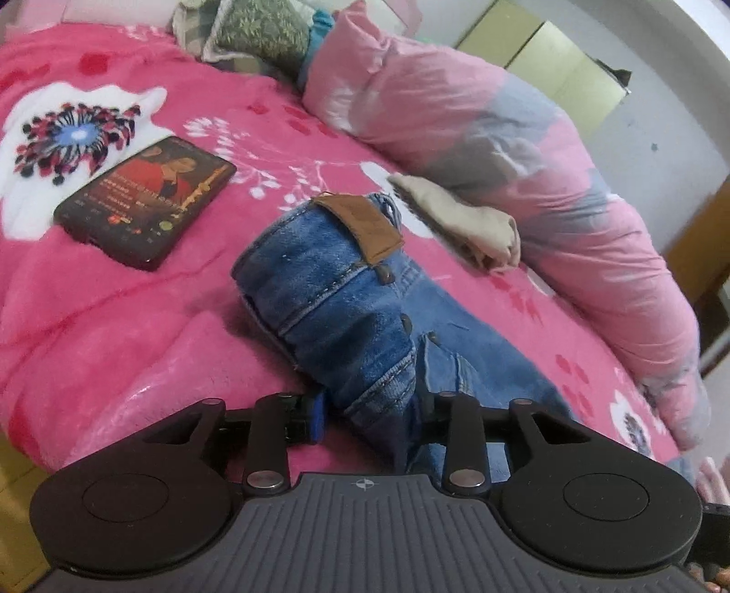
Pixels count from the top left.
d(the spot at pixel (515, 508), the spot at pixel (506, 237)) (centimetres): 44.4
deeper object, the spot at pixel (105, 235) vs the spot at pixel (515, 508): spot at pixel (105, 235)
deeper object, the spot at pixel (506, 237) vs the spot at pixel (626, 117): spot at pixel (626, 117)
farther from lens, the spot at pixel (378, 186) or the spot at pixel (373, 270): spot at pixel (378, 186)
